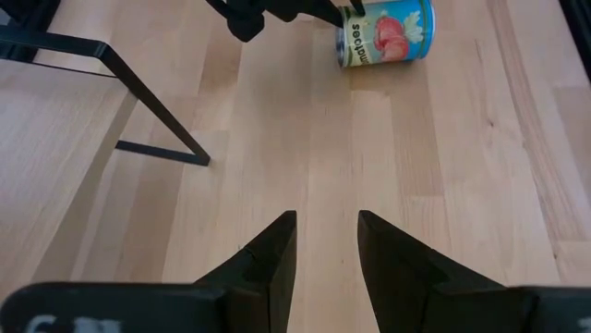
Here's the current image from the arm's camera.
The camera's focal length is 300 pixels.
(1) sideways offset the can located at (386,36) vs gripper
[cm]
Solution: Right 8.4 cm
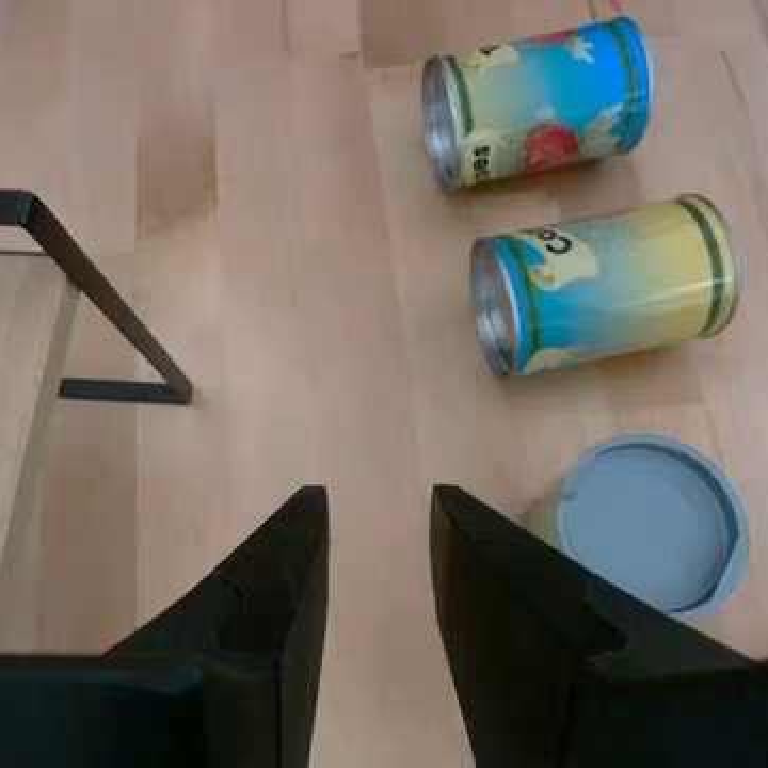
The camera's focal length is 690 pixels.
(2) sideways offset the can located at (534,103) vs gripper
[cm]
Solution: Right 9.7 cm
